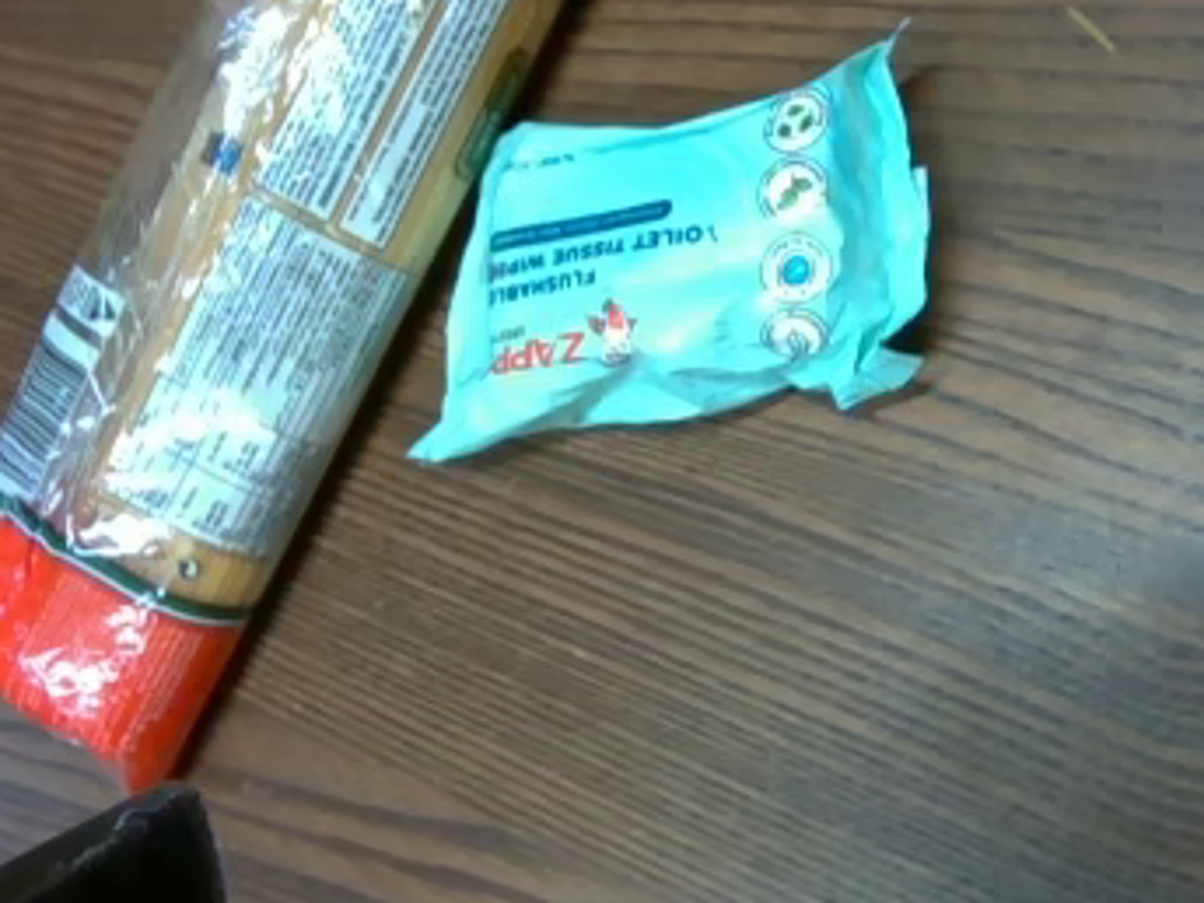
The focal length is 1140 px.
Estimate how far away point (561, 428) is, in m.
0.28
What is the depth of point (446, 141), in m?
0.27
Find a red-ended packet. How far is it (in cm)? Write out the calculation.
Location: (330, 106)
Edge pixels: (127, 161), (408, 304)
Size in the image = sqrt((408 - 127)^2 + (304 - 161)^2) = 315 px
Physical size ≈ 7.3 cm
Depth = focal length * physical size / size in the image = 1140 * 7.3 / 315 = 26.4 cm
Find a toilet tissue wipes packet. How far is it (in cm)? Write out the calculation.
Location: (694, 250)
Edge pixels: (643, 132), (680, 416)
Size in the image = sqrt((680 - 643)^2 + (416 - 132)^2) = 286 px
Physical size ≈ 6.1 cm
Depth = focal length * physical size / size in the image = 1140 * 6.1 / 286 = 24.3 cm
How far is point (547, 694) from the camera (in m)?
0.27
